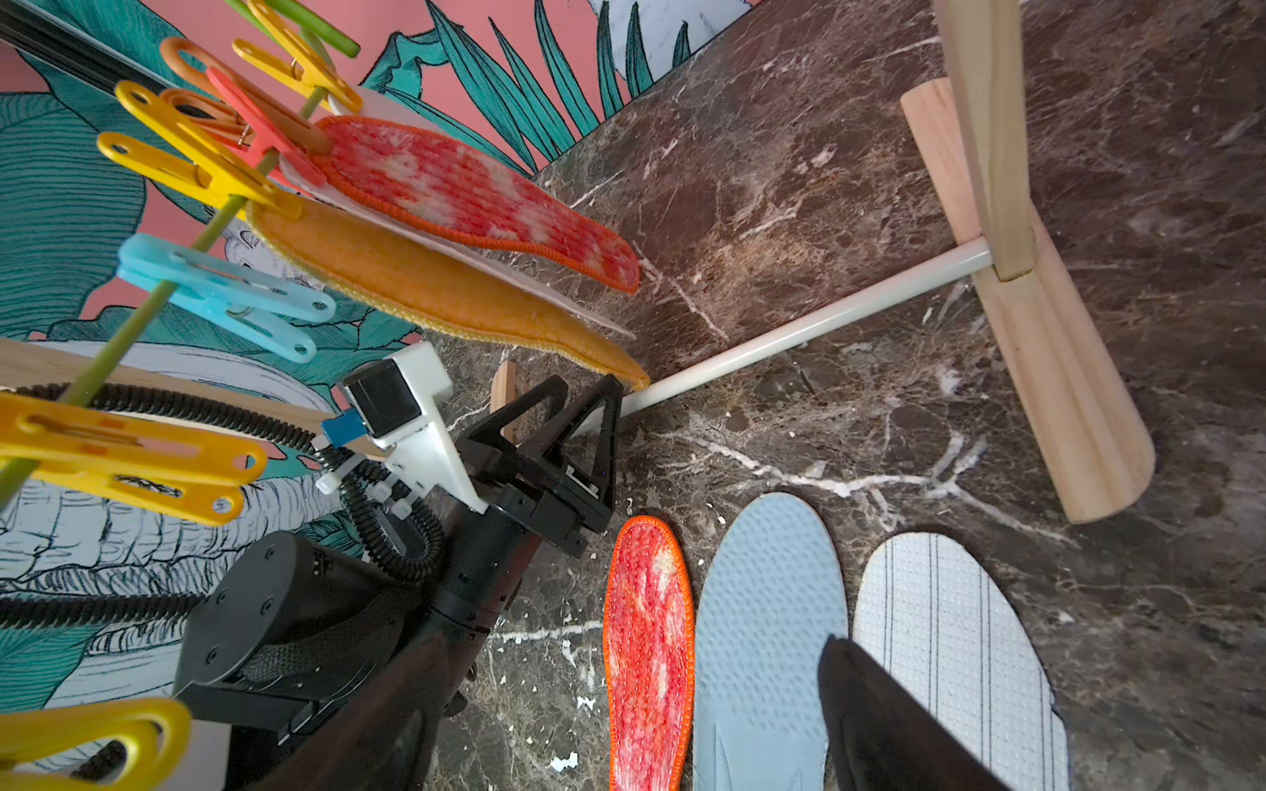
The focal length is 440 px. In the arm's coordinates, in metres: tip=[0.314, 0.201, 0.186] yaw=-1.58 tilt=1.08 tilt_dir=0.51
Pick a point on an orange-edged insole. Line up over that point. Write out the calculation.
Orange-edged insole: at (648, 619)
Spot straight below the gripper: (875, 635)
Gap right in the picture: about -0.136 m
Gap up in the picture: about 0.005 m
Picture right, in the arm's axes = (cos(yaw), sin(yaw)) = (cos(-1.58), sin(-1.58)) = (-0.009, -1.000)
Picture up, in the arm's axes = (-sin(yaw), cos(yaw)) = (1.000, -0.009)
Move = gap right * picture right + gap up * picture up = -0.136 * (-0.009, -1.000) + 0.005 * (1.000, -0.009) = (0.006, 0.136) m
Goal = tip + move = (0.314, 0.201) + (0.006, 0.136) = (0.320, 0.337) m
Length of the move = sqrt(0.006^2 + 0.136^2) = 0.136 m
Lined up before moving (within 0.02 m)? 0.136 >= 0.02, so no
